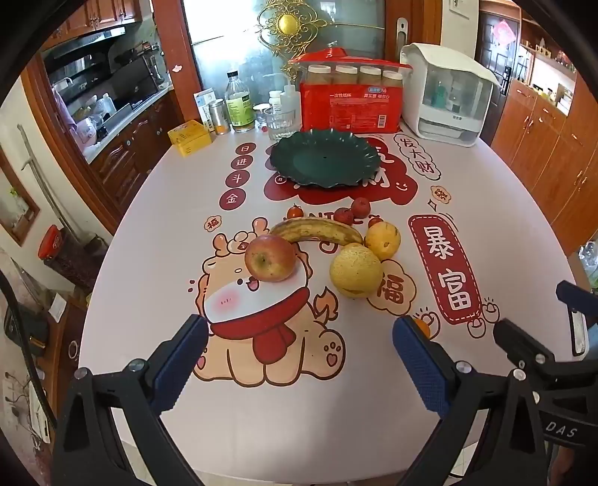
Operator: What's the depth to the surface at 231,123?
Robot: Around 59.5cm
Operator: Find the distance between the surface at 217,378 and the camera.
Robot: Around 25.2cm
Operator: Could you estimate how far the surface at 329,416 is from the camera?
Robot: Around 21.9cm
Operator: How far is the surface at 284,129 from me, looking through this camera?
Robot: Around 52.6cm
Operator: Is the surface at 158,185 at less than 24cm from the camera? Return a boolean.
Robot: False
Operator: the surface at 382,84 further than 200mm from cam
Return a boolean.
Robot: True
